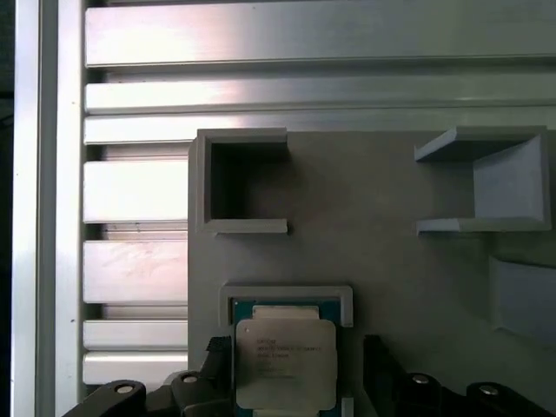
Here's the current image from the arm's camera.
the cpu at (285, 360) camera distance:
6 inches
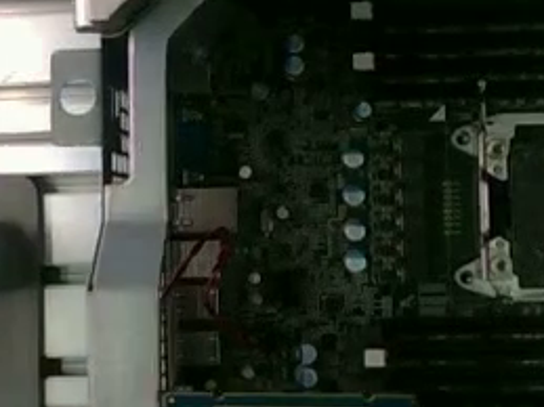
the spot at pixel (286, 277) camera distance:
13 inches
